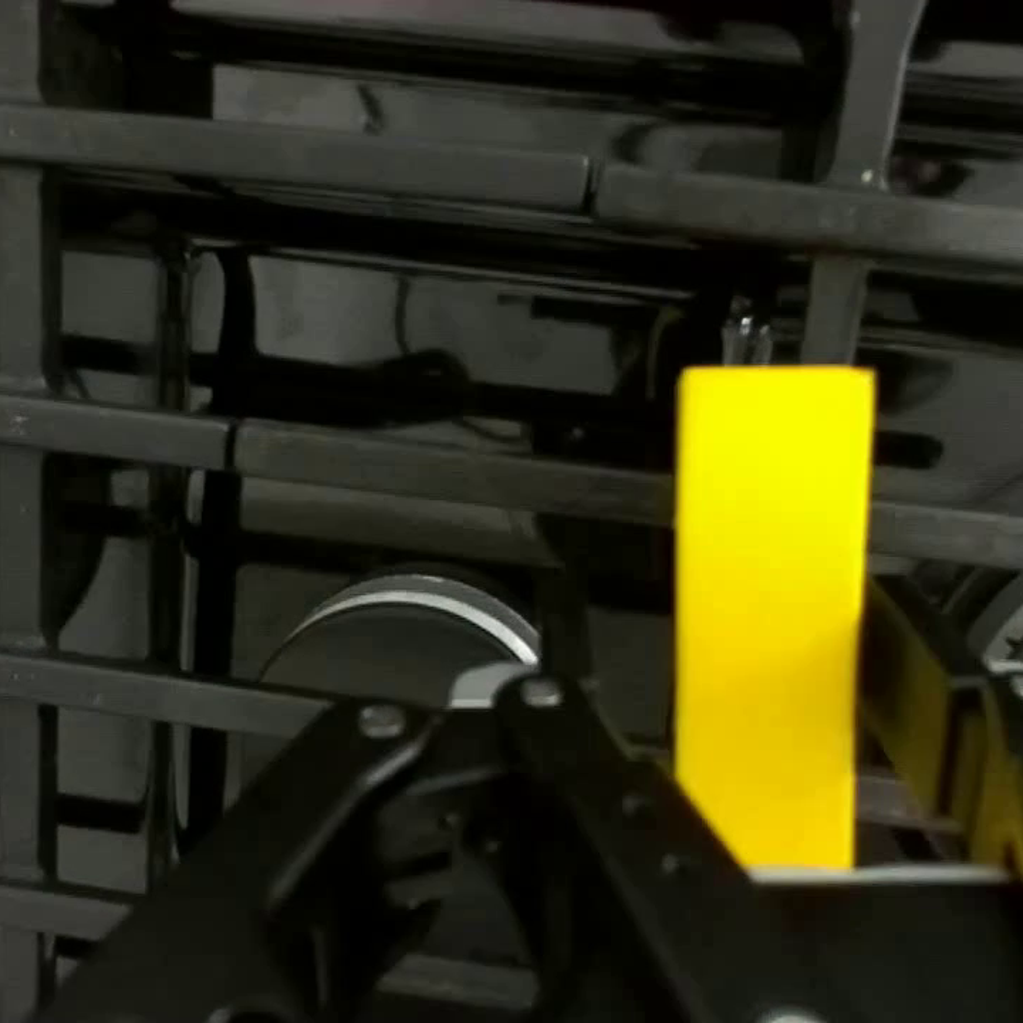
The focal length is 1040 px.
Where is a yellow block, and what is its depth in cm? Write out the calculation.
Location: (775, 421)
Edge pixels: (677, 612), (860, 620)
Apparent size = √((860 - 677)² + (620 - 612)²) = 183 px
Actual size ≈ 2.8 cm
Depth = focal length × actual size / apparent size = 1040 × 2.8 / 183 = 15.9 cm
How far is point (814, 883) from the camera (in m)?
0.095
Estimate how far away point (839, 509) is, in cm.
15.9
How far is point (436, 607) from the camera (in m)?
0.233
